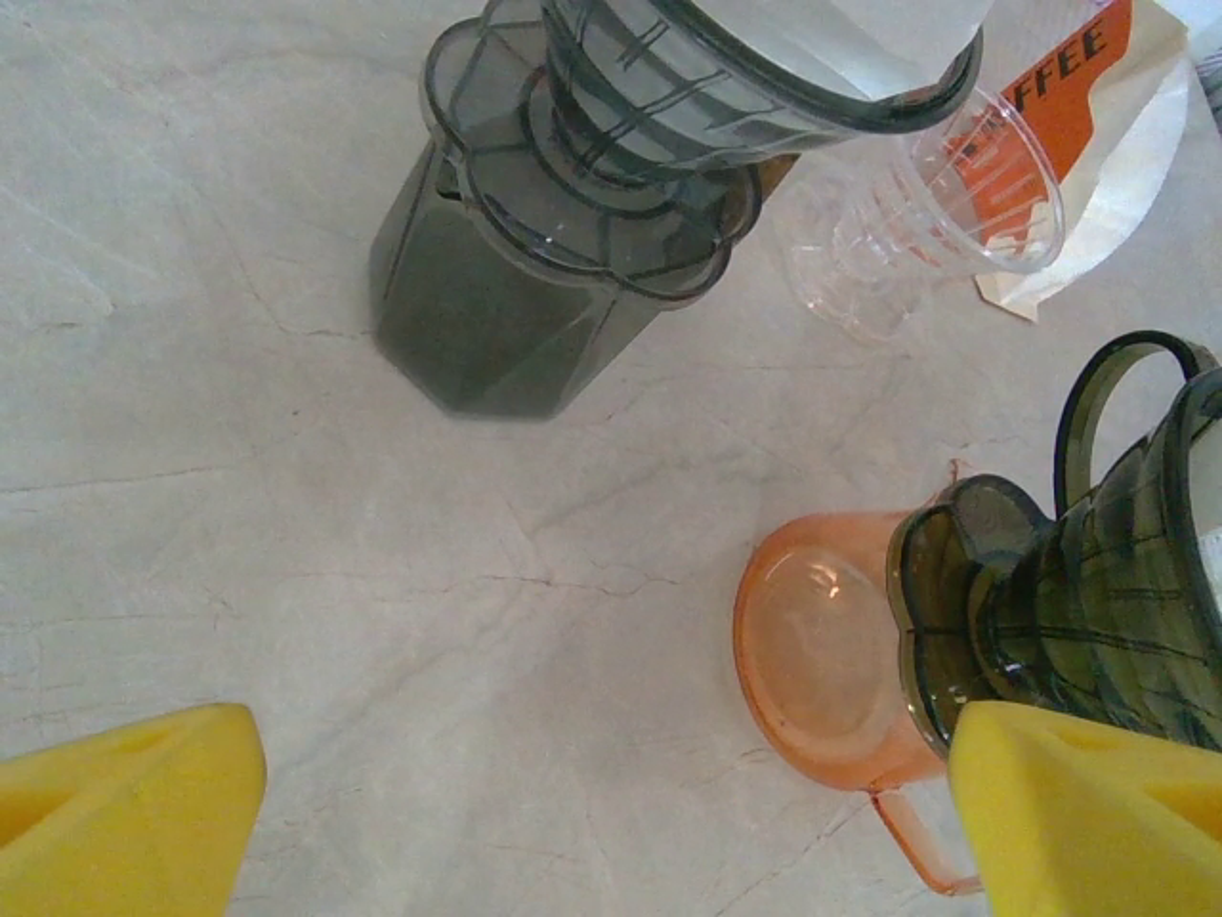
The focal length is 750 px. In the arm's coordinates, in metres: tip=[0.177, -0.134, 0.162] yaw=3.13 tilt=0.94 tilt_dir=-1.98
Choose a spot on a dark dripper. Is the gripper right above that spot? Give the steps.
Dark dripper: at (594, 115)
Where the gripper would land: (364, 757)
Error right in the picture ≈ 0.010 m
Error up in the picture ≈ 0.128 m
Picture right, in the arm's axes = (cos(yaw), sin(yaw)) = (cos(3.13), sin(3.13)) = (-1.000, 0.012)
Picture up, in the arm's axes = (-sin(yaw), cos(yaw)) = (-0.012, -1.000)
Move = error right × picture right + error up × picture up = 0.010 × (-1.000, 0.012) + 0.128 × (-0.012, -1.000) = (-0.012, -0.128) m
Goal = tip + move = (0.177, -0.134) + (-0.012, -0.128) = (0.165, -0.262) m
Distance to move = √((-0.012)² + (-0.128)²) = 0.129 m
Lined up (within 0.02 m)? 0.129 ≥ 0.02, so no
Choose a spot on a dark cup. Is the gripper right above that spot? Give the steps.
Dark cup: at (487, 287)
Where the gripper would land: (364, 757)
Error right in the picture ≈ 0.005 m
Error up in the picture ≈ 0.114 m
Picture right, in the arm's axes = (cos(yaw), sin(yaw)) = (cos(3.13), sin(3.13)) = (-1.000, 0.012)
Picture up, in the arm's axes = (-sin(yaw), cos(yaw)) = (-0.012, -1.000)
Move = error right × picture right + error up × picture up = 0.005 × (-1.000, 0.012) + 0.114 × (-0.012, -1.000) = (-0.006, -0.114) m
Goal = tip + move = (0.177, -0.134) + (-0.006, -0.114) = (0.171, -0.248) m
Distance to move = √((-0.006)² + (-0.114)²) = 0.114 m
Lined up (within 0.02 m)? 0.114 ≥ 0.02, so no
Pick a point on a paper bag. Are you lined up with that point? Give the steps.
Paper bag: at (1117, 134)
Where the gripper would land: (364, 757)
Error right in the picture ≈ 0.324 m
Error up in the picture ≈ 0.294 m
Picture right, in the arm's axes = (cos(yaw), sin(yaw)) = (cos(3.13), sin(3.13)) = (-1.000, 0.012)
Picture up, in the arm's axes = (-sin(yaw), cos(yaw)) = (-0.012, -1.000)
Move = error right × picture right + error up × picture up = 0.324 × (-1.000, 0.012) + 0.294 × (-0.012, -1.000) = (-0.328, -0.290) m
Goal = tip + move = (0.177, -0.134) + (-0.328, -0.290) = (-0.151, -0.424) m
Distance to move = √((-0.328)² + (-0.290)²) = 0.438 m
Lined up (within 0.02 m)? 0.438 ≥ 0.02, so no
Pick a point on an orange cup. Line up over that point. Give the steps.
Orange cup: at (821, 640)
Where the gripper would land: (364, 757)
Error right in the picture ≈ 0.165 m
Error up in the picture ≈ 0.041 m
Picture right, in the arm's axes = (cos(yaw), sin(yaw)) = (cos(3.13), sin(3.13)) = (-1.000, 0.012)
Picture up, in the arm's axes = (-sin(yaw), cos(yaw)) = (-0.012, -1.000)
Move = error right × picture right + error up × picture up = 0.165 × (-1.000, 0.012) + 0.041 × (-0.012, -1.000) = (-0.165, -0.039) m
Goal = tip + move = (0.177, -0.134) + (-0.165, -0.039) = (0.012, -0.173) m
Distance to move = √((-0.165)² + (-0.039)²) = 0.170 m
Lined up to begin with (within 0.02 m)? 0.170 ≥ 0.02, so no
